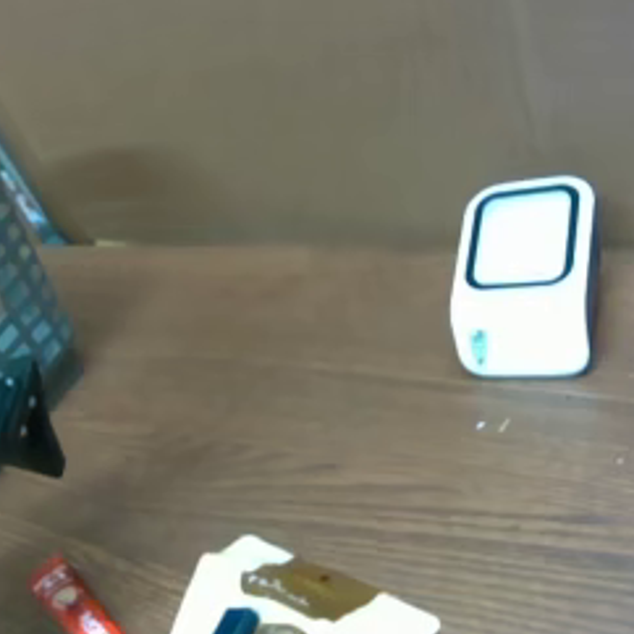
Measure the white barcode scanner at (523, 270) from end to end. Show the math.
True span ≈ 13.8 cm
Endpoints: (523, 182), (523, 375)
Apparent span = 375 - 182 = 193 px
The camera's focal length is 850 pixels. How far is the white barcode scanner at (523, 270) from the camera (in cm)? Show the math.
Distance = focal length · true span / apparent span = 850 · 13.8 / 193 = 60.8 cm
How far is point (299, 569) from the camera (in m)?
0.551
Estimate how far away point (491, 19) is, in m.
0.591
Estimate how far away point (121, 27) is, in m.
0.810
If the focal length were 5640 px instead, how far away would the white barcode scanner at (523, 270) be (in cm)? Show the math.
Distance = focal length · true span / apparent span = 5640 · 13.8 / 193 = 403.3 cm
